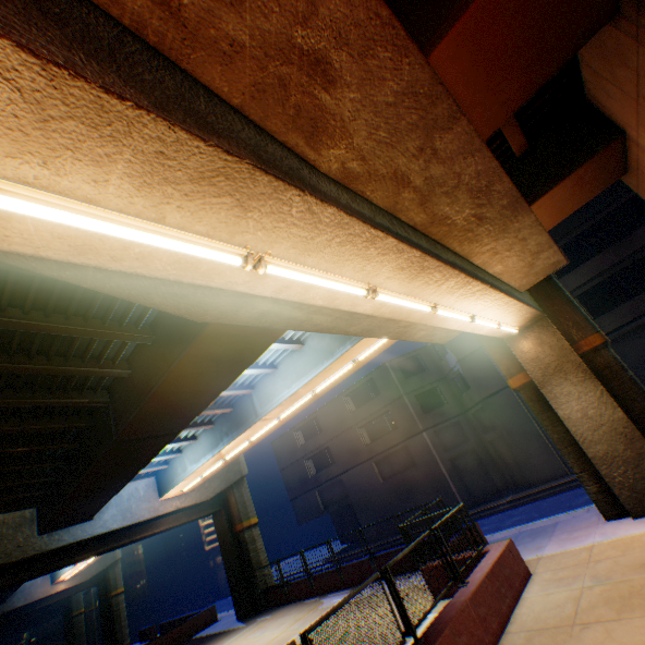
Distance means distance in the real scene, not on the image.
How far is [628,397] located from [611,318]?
11.5 m

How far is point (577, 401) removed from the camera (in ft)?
35.6

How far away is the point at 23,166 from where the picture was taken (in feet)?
7.42

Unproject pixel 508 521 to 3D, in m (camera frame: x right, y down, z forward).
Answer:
(9.13, 9.79, 16.89)

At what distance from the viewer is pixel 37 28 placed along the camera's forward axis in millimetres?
1996

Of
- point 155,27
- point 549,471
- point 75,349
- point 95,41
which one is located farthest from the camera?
point 549,471

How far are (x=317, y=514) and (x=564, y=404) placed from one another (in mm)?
27169

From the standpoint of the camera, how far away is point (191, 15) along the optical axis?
2806 mm

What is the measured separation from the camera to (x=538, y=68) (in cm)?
507

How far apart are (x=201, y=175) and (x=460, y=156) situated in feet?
11.6

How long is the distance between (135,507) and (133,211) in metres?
21.0

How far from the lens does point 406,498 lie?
26.3 meters

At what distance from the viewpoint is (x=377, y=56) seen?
3255mm

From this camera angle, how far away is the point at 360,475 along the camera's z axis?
29.3 meters

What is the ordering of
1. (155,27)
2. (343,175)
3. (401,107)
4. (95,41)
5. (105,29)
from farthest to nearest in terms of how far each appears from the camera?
1. (343,175)
2. (401,107)
3. (155,27)
4. (105,29)
5. (95,41)

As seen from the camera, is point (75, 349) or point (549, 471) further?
point (549, 471)

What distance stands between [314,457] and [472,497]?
15011 mm

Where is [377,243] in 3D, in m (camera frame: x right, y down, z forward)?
(0.71, -1.01, 4.52)

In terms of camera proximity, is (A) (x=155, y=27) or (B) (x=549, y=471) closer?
(A) (x=155, y=27)

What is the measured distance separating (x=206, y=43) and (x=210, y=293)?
294 cm

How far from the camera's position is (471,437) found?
25711mm

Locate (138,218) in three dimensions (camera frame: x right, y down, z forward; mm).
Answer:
(-1497, -845, 2869)

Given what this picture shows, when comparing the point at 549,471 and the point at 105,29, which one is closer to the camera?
the point at 105,29
